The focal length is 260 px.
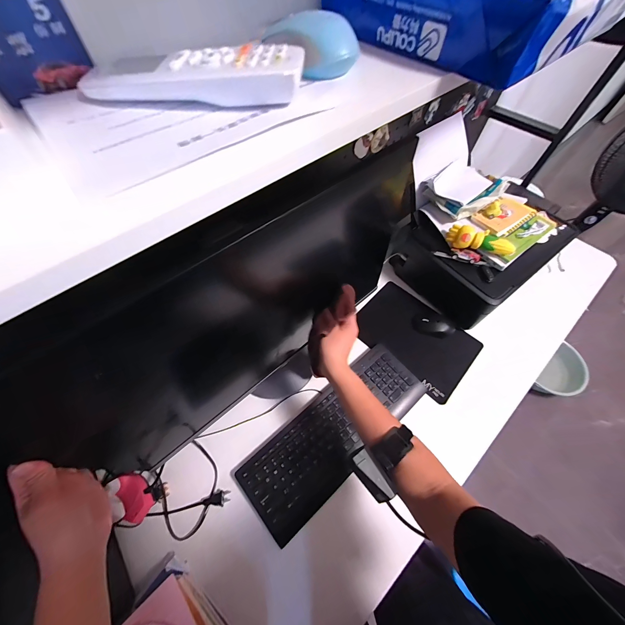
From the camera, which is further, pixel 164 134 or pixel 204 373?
pixel 204 373

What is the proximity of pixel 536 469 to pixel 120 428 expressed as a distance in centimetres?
161.9

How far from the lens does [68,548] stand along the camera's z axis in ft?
0.806

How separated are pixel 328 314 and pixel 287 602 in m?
0.484

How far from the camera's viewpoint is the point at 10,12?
0.560 feet

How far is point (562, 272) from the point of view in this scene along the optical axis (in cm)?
80.6

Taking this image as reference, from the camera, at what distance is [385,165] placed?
0.630 m

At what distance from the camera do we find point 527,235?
0.631 meters

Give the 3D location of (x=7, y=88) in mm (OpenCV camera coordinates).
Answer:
(-215, -158, 186)

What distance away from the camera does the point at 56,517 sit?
248 millimetres

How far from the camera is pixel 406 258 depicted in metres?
0.703

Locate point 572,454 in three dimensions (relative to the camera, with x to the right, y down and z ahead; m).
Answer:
(1.200, 0.655, 1.219)

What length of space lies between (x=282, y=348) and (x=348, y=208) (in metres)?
0.427

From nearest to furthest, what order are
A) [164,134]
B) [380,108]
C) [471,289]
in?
1. [164,134]
2. [380,108]
3. [471,289]

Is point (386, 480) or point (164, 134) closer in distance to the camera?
point (164, 134)

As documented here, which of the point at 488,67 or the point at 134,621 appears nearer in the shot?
the point at 488,67

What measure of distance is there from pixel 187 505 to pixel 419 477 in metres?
0.434

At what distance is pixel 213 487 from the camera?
20.18 inches

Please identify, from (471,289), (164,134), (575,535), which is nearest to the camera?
(164,134)

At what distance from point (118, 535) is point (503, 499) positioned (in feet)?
5.211

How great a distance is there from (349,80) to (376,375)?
0.527m

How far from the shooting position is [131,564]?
0.446m

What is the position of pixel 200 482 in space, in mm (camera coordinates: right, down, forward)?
(-219, 333, 517)
